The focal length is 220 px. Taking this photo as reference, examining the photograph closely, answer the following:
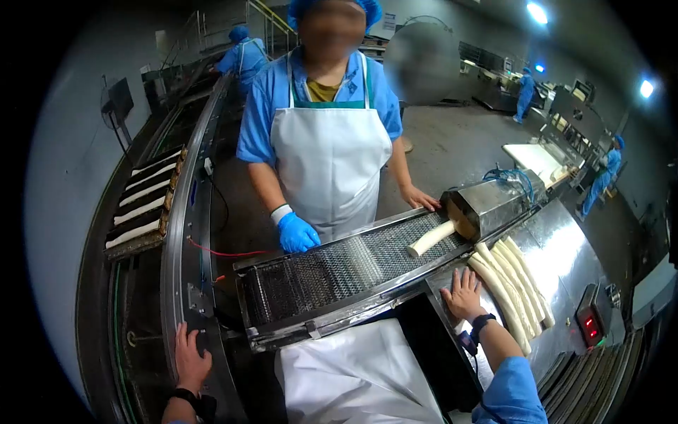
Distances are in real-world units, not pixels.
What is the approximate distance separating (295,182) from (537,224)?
1.104m

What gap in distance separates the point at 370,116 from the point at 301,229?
36.4 centimetres

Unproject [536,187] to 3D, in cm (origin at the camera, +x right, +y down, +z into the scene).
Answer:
(91.4, -13.4, 79.8)

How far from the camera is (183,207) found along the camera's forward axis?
0.672 m

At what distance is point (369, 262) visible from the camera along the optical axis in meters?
0.619

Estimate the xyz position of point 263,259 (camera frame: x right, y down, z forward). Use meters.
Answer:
(-0.290, 0.142, 0.642)

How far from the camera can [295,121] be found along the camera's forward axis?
1.593 feet

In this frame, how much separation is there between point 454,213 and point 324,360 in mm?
642

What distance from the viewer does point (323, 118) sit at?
19.24 inches

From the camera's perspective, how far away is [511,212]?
2.322ft

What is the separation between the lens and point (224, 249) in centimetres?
176.3

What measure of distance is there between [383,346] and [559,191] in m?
1.603

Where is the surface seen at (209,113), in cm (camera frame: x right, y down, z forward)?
(-118.5, -82.5, 133.7)

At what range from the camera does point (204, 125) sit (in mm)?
1159

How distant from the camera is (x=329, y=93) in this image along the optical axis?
48.3 cm

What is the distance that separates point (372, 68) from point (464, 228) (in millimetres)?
586

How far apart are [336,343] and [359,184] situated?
1.676 ft

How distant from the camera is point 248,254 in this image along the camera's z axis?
0.665m
